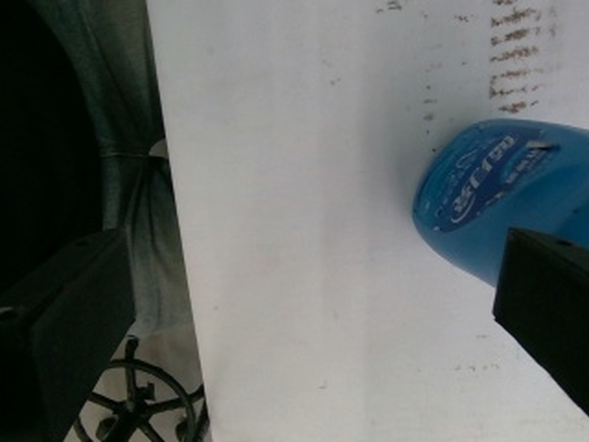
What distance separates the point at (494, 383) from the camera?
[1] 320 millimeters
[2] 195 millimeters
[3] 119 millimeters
[1]
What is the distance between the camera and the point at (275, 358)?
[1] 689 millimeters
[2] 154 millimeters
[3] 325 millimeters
[3]
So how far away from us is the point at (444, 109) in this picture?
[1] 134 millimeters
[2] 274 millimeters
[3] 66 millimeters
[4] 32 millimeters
[2]
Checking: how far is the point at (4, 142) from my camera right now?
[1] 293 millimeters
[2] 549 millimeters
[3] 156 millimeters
[1]
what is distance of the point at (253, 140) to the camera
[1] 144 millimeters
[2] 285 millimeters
[2]
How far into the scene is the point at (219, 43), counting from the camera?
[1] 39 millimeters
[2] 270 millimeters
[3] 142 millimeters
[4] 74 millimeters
[2]
